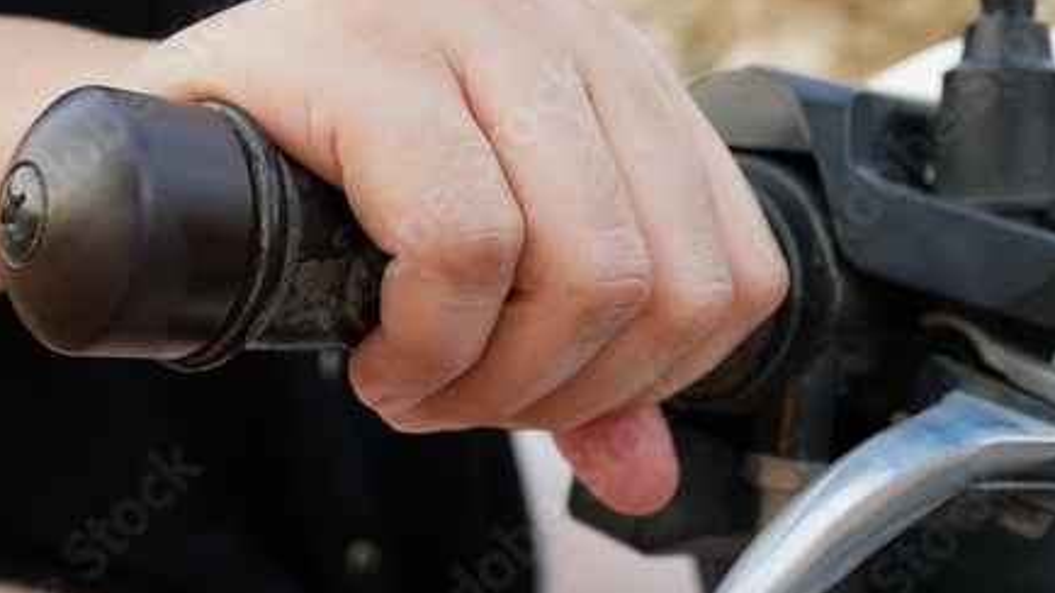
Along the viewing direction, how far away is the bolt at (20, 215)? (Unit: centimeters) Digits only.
26.8
